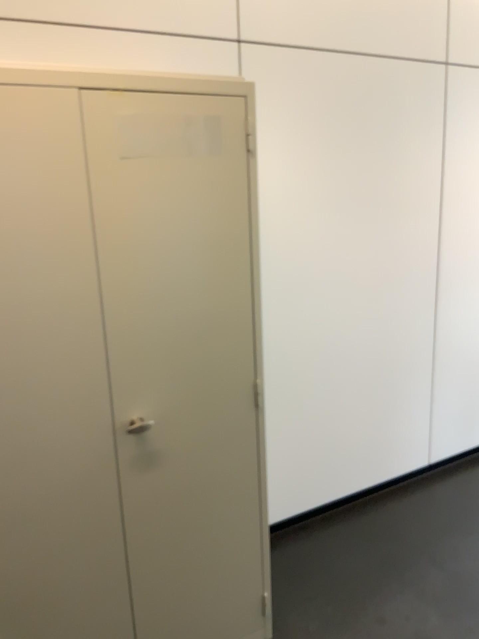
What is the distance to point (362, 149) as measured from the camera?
7.90 ft

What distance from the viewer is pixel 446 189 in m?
2.70

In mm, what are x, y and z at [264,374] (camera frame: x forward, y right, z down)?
(2352, 113, 269)

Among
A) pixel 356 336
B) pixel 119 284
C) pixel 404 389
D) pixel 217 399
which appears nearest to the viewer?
pixel 119 284

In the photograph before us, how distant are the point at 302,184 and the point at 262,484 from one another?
1217 millimetres

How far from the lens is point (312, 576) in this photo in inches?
88.9

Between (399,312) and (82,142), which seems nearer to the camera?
(82,142)

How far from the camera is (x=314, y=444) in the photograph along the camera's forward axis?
2.58m

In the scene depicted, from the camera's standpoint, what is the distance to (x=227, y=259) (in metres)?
1.61

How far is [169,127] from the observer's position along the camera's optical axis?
1447 mm

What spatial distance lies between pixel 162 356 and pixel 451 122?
1970mm

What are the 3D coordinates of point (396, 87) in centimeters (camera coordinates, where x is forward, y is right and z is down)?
(244, 71, -102)

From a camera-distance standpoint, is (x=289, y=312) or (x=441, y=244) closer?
(x=289, y=312)

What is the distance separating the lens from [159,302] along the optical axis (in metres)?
1.53

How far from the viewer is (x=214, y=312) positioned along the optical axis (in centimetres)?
162

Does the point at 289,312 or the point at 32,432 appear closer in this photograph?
the point at 32,432

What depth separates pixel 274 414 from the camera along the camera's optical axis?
95.6 inches

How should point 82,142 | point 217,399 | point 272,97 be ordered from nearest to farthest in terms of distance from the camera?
point 82,142 → point 217,399 → point 272,97

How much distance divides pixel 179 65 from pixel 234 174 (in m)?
0.63

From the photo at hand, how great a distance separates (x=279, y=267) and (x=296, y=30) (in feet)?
3.10

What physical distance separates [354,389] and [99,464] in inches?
58.2

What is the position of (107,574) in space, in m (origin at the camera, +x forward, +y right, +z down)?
(1.61, -0.39, 0.78)

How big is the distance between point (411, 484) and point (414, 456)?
0.49ft
